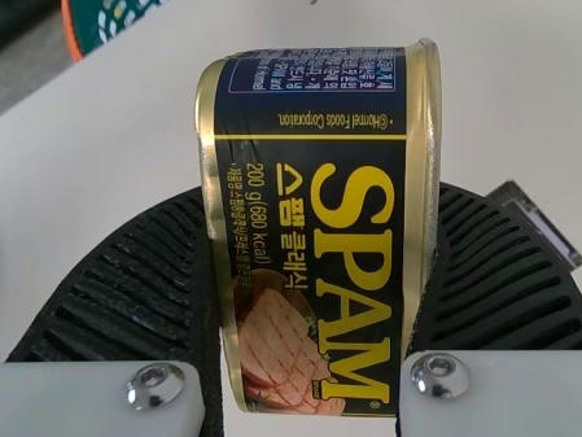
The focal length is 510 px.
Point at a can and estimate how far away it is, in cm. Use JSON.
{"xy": [320, 139], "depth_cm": 9.3}
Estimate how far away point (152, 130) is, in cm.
42.9
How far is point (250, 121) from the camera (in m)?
0.094
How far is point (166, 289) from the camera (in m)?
0.087
